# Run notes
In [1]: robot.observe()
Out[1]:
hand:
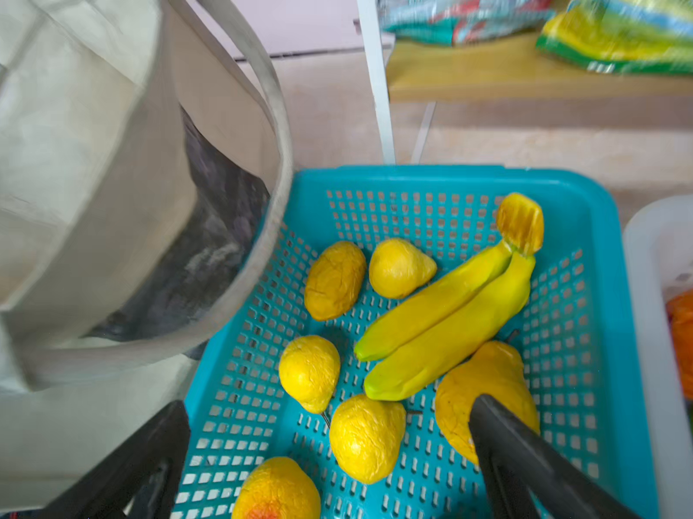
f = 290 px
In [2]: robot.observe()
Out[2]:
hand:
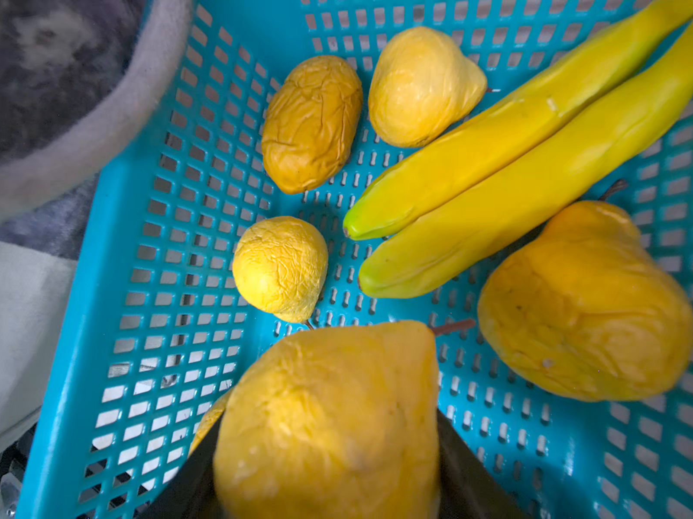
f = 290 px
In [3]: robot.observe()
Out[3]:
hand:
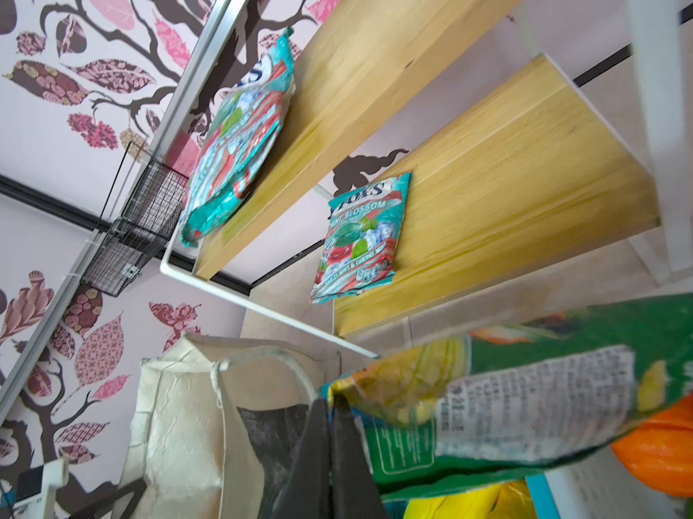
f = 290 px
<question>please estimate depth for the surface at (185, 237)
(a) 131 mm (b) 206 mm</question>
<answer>(b) 206 mm</answer>
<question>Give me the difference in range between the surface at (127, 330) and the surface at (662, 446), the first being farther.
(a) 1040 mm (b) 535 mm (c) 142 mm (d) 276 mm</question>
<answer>(b) 535 mm</answer>
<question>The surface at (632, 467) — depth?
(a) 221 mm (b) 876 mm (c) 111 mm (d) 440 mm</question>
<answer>(a) 221 mm</answer>
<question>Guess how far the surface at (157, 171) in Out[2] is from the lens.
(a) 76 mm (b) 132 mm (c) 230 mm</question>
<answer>(b) 132 mm</answer>
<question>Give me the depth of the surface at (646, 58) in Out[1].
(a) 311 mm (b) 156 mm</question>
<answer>(b) 156 mm</answer>
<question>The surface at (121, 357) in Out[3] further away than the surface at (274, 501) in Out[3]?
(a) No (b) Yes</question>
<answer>(b) Yes</answer>
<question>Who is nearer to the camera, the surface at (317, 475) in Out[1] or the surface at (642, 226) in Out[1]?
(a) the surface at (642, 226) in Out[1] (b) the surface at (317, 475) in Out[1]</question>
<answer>(a) the surface at (642, 226) in Out[1]</answer>
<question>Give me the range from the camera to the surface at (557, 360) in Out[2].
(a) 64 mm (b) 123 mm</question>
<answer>(b) 123 mm</answer>
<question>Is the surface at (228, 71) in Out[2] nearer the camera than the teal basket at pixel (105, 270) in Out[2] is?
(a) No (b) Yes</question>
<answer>(a) No</answer>
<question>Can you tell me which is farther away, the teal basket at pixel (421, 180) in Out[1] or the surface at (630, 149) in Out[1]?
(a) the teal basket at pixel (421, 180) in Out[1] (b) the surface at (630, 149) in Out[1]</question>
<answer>(b) the surface at (630, 149) in Out[1]</answer>
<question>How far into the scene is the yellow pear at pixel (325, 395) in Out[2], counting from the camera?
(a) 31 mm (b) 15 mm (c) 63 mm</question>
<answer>(c) 63 mm</answer>
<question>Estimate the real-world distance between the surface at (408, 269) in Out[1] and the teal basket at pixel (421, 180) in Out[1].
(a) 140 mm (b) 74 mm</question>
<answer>(b) 74 mm</answer>
